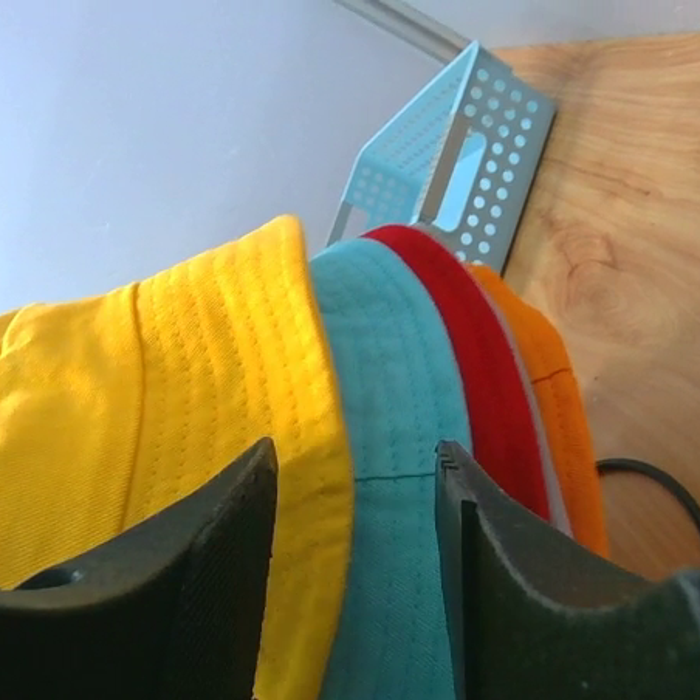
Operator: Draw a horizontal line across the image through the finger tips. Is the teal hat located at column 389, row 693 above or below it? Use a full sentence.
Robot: In the image, the teal hat located at column 389, row 693 is below the finger tips.
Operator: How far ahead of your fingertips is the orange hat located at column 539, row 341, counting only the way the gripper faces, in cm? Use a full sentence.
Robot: The orange hat located at column 539, row 341 lies ahead of the gripper tips, along the gripper axis, by 5.5 cm.
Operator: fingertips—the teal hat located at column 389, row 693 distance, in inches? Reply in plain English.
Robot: Straight-line range from the fingertips to the teal hat located at column 389, row 693: 1.9 in.
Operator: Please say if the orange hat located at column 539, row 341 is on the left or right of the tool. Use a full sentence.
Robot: To reach the orange hat located at column 539, row 341, the hand has to go right.
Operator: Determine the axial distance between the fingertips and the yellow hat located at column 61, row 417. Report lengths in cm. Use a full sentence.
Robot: The yellow hat located at column 61, row 417 lies ahead of the gripper tips, along the gripper axis, by 1.4 cm.
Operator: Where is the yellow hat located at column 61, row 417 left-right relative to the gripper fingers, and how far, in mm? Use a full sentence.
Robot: The left/right gap between the gripper fingers and the yellow hat located at column 61, row 417 measures 73 mm to the left.
